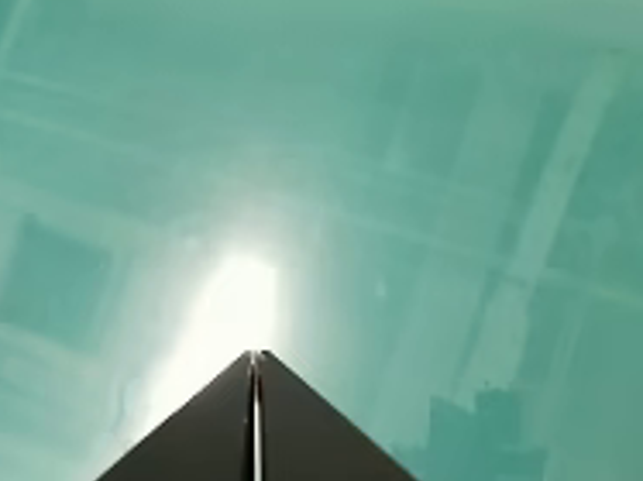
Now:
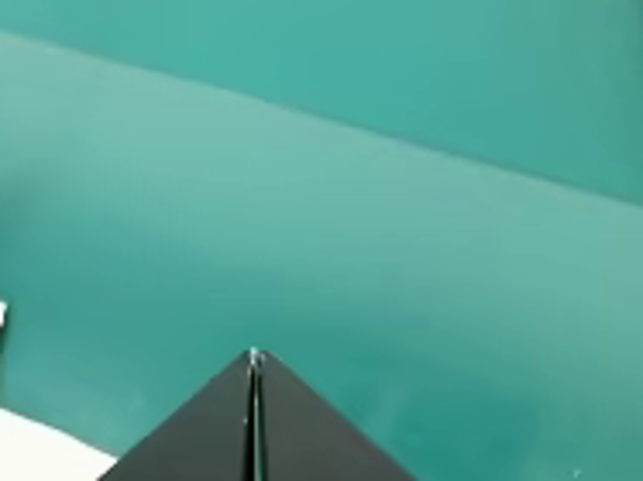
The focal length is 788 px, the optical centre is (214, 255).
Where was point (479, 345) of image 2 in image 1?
out of view
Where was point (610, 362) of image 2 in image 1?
out of view
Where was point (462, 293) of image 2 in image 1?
out of view
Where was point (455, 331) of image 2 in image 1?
out of view
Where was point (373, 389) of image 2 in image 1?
[582, 87]
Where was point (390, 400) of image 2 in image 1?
[611, 99]
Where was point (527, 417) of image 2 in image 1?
out of view
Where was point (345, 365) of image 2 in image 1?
[534, 57]
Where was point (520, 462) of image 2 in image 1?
out of view
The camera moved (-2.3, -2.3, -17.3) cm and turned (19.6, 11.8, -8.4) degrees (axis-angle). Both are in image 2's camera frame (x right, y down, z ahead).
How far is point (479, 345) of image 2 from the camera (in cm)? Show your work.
Same point in image 1: out of view, so can't triangulate
Depth ≈ 59.6 cm
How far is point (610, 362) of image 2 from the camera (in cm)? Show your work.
Same point in image 1: out of view, so can't triangulate
Depth ≈ 58.7 cm
